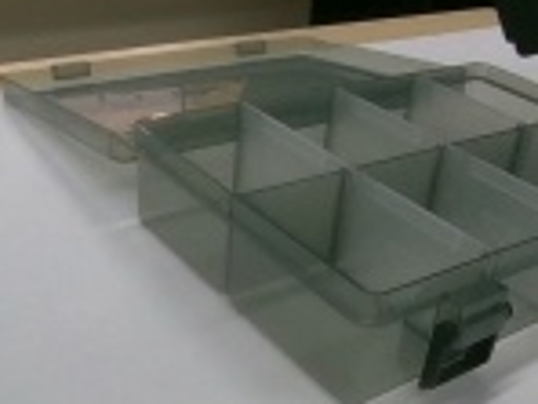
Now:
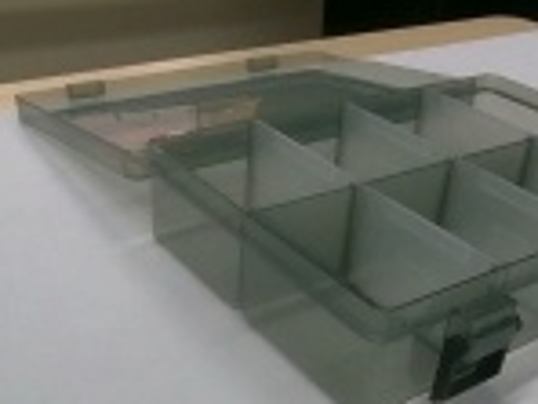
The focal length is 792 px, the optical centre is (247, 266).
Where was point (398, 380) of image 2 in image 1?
[387, 366]
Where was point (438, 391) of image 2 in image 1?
[427, 377]
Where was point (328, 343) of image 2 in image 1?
[317, 328]
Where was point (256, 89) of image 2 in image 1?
[243, 73]
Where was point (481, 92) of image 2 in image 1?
[472, 81]
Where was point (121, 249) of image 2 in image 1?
[106, 232]
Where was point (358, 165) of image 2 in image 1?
[348, 150]
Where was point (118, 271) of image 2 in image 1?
[102, 254]
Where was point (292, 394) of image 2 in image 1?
[279, 380]
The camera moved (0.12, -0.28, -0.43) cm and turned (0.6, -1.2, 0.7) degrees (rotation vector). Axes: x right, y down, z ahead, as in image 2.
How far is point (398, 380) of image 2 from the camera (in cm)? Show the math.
Same point in image 1: (387, 366)
Lens distortion: small
Corrected for the turn = (387, 366) rotated by (-0.6, 1.2, -0.7) degrees = (406, 373)
Disparity in x = 406 - 398 = 8 px, too small to triangulate
Depth by eye ≈ 23.0 cm
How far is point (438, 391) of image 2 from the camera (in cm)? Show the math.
Same point in image 1: (427, 377)
Lens distortion: small
Corrected for the turn = (427, 377) rotated by (-0.6, 1.2, -0.7) degrees = (446, 384)
Disparity in x = 446 - 438 = 8 px, too small to triangulate
Depth by eye ≈ 23.2 cm
